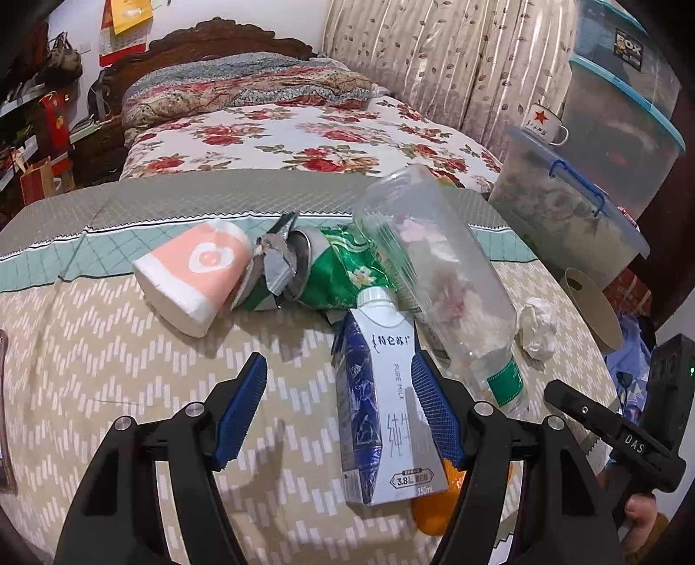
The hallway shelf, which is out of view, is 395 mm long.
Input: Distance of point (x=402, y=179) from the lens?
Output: 15.3 centimetres
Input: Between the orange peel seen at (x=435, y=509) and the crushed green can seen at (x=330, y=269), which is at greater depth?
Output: the crushed green can
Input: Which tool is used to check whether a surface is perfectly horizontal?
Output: A spirit level
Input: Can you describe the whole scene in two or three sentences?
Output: A patterned table holds a tipped paper cup, a crushed green can, a clear plastic bottle, a milk carton and a crumpled tissue, with a black gripper in the foreground. Behind the table is a bed with floral bedding and a carved wooden headboard. Clear storage boxes are stacked on the right, near a patterned curtain.
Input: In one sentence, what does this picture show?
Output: A gripper with blue pads reaches toward a carton among assorted rubbish on a patterned tabletop in a bedroom.
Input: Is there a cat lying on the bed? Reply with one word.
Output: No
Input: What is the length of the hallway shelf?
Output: The hallway shelf is 395 mm long.
